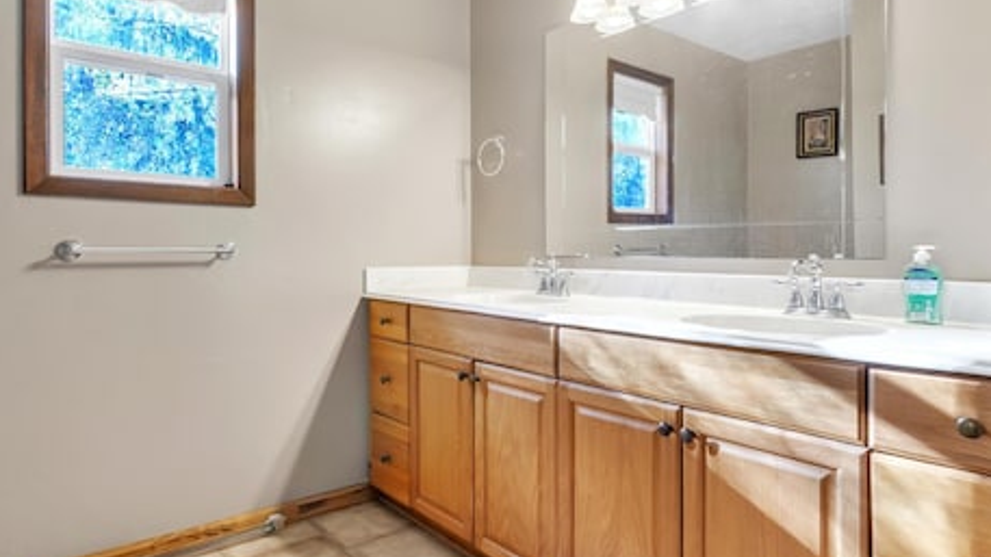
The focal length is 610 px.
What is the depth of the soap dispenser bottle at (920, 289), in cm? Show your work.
Edge pixels: (922, 245), (922, 324)
Real span: about 17.9 cm
Apparent span = 324 - 245 = 79 px
Distance = focal length * real span / apparent span = 610 * 17.9 / 79 = 138.2 cm
